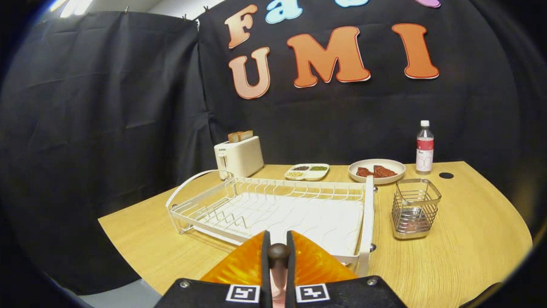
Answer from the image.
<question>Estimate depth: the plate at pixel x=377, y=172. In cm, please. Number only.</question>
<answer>58.3</answer>
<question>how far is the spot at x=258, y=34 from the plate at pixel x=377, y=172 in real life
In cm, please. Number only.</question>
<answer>95.6</answer>
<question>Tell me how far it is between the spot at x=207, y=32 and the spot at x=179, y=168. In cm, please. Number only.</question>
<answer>105.7</answer>
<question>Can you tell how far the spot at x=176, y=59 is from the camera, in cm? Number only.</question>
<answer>102.1</answer>
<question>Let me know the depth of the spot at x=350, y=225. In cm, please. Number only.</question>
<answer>33.0</answer>
